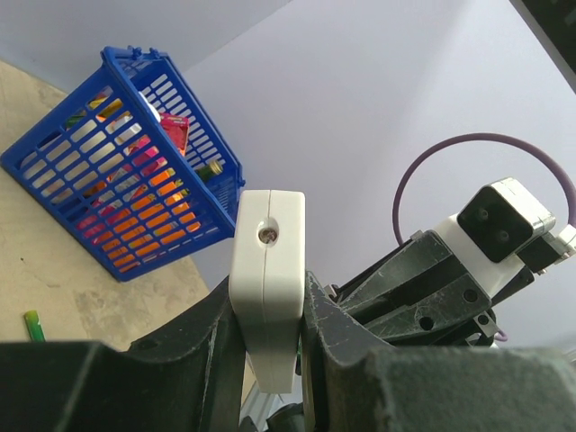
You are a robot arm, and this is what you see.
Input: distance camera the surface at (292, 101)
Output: 84.4cm
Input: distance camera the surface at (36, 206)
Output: 45.5cm
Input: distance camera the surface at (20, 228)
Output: 41.3cm
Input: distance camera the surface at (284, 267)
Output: 9.0cm
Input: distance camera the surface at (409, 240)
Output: 23.7cm
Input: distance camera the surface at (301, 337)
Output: 10.8cm
